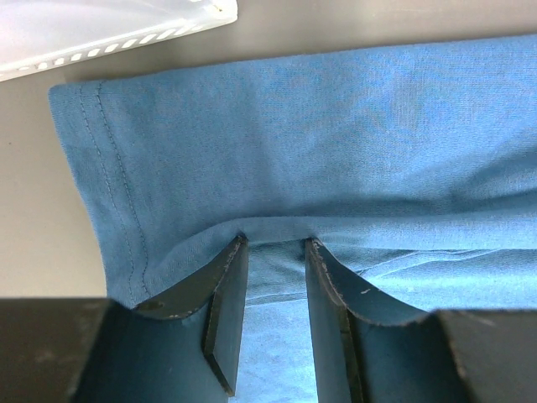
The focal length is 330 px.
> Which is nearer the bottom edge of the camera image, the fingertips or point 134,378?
point 134,378
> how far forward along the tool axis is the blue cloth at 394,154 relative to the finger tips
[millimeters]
13 mm
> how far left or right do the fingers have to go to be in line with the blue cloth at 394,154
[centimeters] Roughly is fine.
5 cm right
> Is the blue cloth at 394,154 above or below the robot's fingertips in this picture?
above
